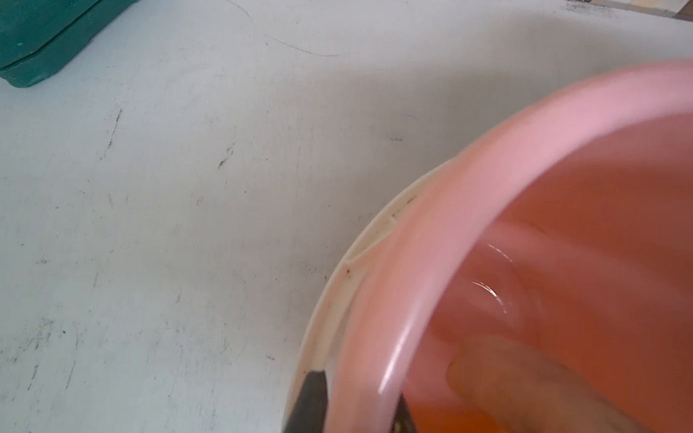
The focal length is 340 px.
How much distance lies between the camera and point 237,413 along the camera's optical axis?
23.5 centimetres

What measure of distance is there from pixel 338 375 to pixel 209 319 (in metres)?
0.213

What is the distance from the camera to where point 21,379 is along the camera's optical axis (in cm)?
22.4

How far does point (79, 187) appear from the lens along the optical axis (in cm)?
26.5

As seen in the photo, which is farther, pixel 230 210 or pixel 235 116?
pixel 235 116

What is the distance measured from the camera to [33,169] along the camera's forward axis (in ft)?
0.865

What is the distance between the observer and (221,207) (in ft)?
0.905

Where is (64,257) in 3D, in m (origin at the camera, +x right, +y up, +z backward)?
(-0.205, -0.027, -0.248)

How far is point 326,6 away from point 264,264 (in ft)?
0.890

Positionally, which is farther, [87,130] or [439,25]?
[439,25]

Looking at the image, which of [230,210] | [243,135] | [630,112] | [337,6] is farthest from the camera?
[337,6]

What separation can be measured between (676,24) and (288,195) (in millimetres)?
579

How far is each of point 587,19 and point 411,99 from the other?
0.943 ft

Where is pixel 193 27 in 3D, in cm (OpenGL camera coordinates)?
(-15.2, 17.6, -32.6)

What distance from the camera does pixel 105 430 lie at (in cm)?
22.2

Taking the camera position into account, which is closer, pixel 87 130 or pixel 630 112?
pixel 630 112

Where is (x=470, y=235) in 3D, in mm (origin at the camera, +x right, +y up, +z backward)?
(24, -3, -65)

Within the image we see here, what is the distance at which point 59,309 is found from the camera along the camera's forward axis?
23.8cm

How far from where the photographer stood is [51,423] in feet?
0.720

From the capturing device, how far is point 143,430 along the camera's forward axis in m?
0.225

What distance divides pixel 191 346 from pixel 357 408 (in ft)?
0.715

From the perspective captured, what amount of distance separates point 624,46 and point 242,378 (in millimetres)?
555

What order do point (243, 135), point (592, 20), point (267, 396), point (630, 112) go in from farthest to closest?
point (592, 20) → point (243, 135) → point (267, 396) → point (630, 112)
